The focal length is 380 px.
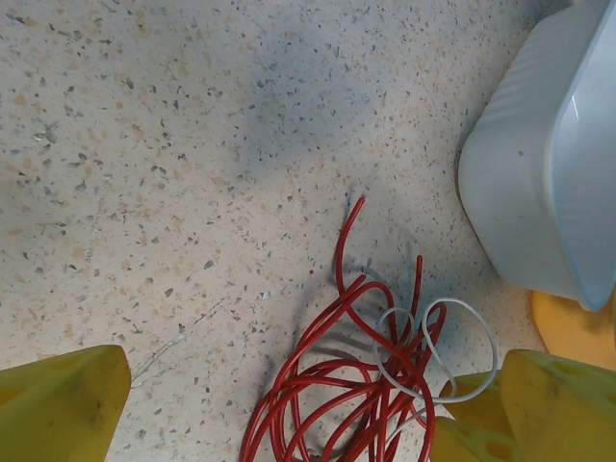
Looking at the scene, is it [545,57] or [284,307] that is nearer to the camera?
[284,307]

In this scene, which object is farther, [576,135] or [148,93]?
[576,135]

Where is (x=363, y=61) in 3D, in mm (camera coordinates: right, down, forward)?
(30, -92, 204)

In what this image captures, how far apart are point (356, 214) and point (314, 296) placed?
4.8 cm

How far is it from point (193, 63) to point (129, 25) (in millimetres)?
25

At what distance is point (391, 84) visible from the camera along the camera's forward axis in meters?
0.22

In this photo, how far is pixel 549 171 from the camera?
200mm

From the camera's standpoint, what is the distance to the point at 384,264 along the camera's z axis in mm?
219

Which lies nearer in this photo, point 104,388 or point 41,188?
point 104,388

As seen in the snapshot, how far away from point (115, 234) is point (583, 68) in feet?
0.88

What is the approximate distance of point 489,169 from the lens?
23.3 cm

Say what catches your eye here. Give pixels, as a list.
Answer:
- red cables (332, 395)

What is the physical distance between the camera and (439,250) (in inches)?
9.95

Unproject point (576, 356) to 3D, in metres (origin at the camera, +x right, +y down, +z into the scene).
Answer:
(0.238, 0.112, 0.329)

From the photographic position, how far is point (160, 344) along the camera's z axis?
14.2 centimetres

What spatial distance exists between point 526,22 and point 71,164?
36.8cm

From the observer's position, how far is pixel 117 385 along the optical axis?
3.55 inches

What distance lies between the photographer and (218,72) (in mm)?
153
